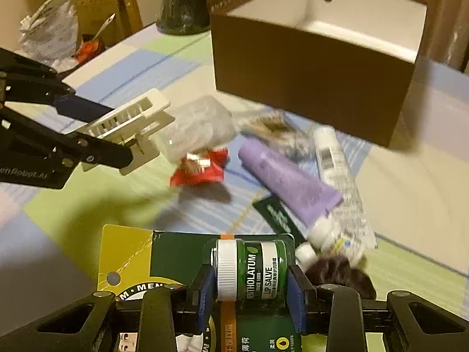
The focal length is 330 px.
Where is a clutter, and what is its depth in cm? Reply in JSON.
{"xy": [308, 196], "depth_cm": 29.1}
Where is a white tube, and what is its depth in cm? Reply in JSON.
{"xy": [335, 173], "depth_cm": 30.4}
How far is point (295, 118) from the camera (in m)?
0.39
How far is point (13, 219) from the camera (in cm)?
28.4
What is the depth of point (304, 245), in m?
0.26
